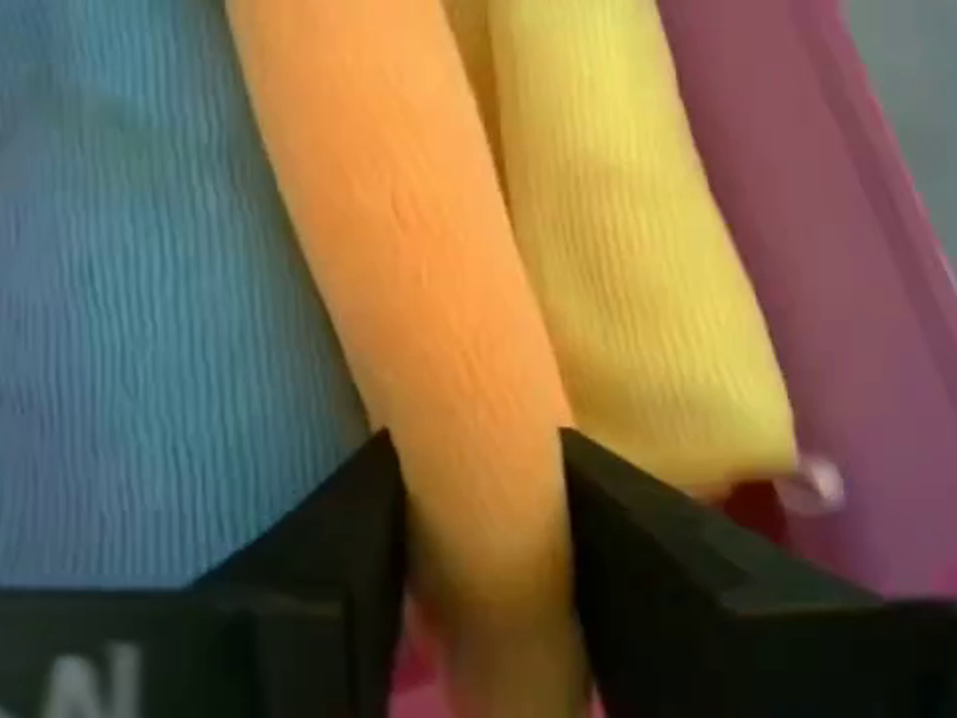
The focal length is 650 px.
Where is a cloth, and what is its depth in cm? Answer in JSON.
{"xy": [367, 116], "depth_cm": 9.4}
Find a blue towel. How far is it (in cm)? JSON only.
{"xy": [132, 405], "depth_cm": 10.7}
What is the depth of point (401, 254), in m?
0.093
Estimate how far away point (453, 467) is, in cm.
8.6
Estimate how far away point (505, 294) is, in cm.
9.4
